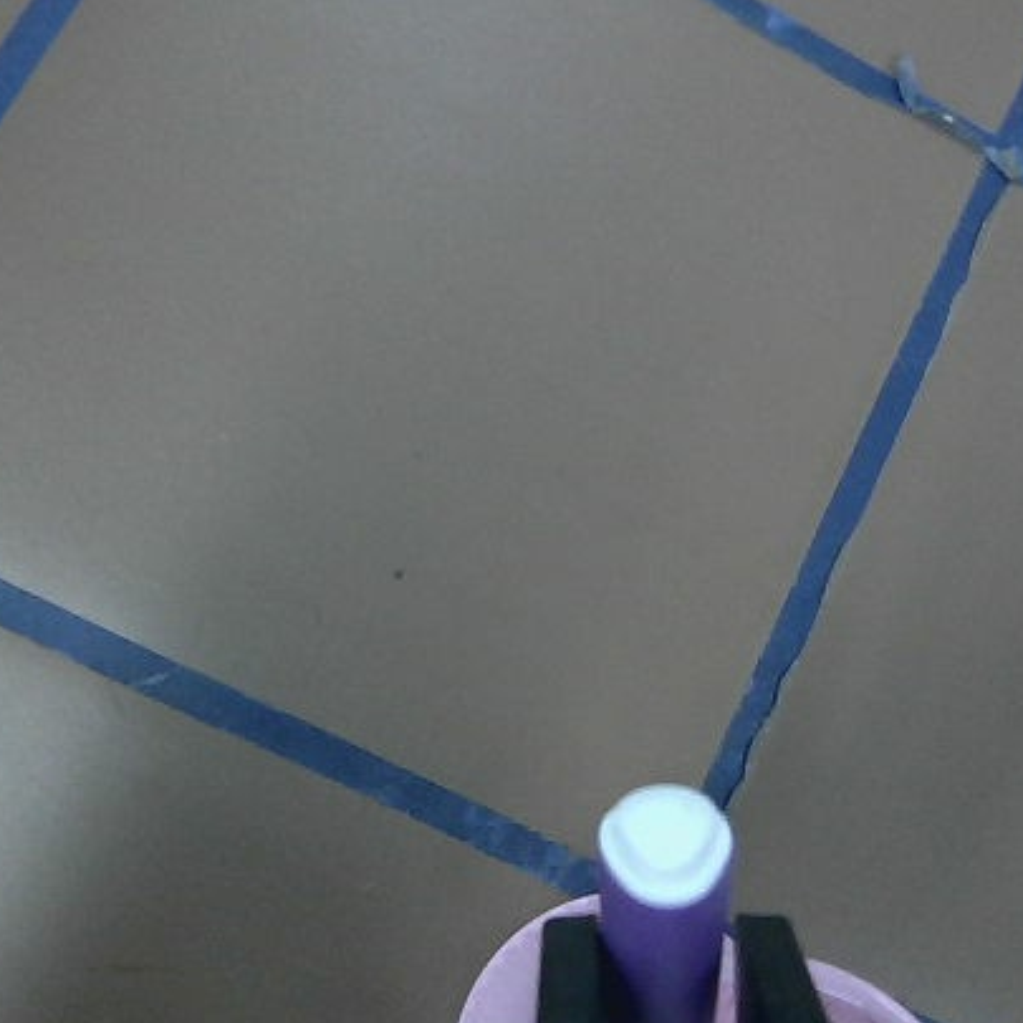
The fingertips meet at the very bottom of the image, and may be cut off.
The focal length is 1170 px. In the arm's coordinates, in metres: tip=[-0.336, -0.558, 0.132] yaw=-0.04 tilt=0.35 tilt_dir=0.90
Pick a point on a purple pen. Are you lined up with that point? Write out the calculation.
Purple pen: pixel (665, 834)
Going straight down, the gripper lands at: (666, 987)
Error right in the picture: about -0.008 m
Error up in the picture: about 0.022 m
Picture right, in the arm's axes = (cos(yaw), sin(yaw)) = (cos(-0.04), sin(-0.04)) = (0.999, -0.040)
Picture up, in the arm's axes = (-sin(yaw), cos(yaw)) = (0.040, 0.999)
Move = error right * picture right + error up * picture up = -0.008 * (0.999, -0.040) + 0.022 * (0.040, 0.999) = (-0.007, 0.022) m
Target = tip + move = (-0.336, -0.558) + (-0.007, 0.022) = (-0.343, -0.536) m
Length of the move = sqrt((-0.007)^2 + 0.022^2) = 0.023 m
Lined up (within 0.02 m)? 0.023 >= 0.02, so no
